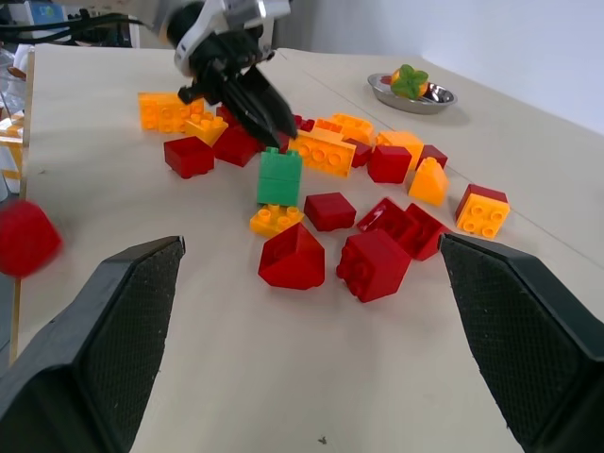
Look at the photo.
The green block @ [284, 167] is roughly 0.7 inches across.
The longest side of the green block @ [284, 167] is approximately 1.2 inches.
The scene depth at the green block @ [284, 167] is 10.9 inches.
